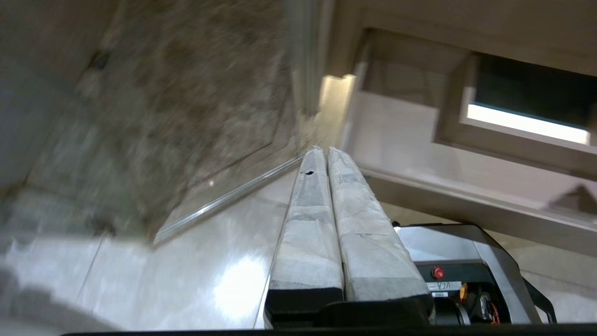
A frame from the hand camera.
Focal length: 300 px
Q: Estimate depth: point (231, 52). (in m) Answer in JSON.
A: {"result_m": 1.105}
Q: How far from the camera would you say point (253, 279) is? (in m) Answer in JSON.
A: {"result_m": 0.914}
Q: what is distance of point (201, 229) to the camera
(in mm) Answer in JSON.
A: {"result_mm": 951}
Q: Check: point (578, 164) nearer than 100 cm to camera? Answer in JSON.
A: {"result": true}
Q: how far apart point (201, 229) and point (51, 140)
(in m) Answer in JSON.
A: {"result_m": 0.614}
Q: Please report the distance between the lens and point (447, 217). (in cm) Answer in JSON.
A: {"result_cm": 75.9}
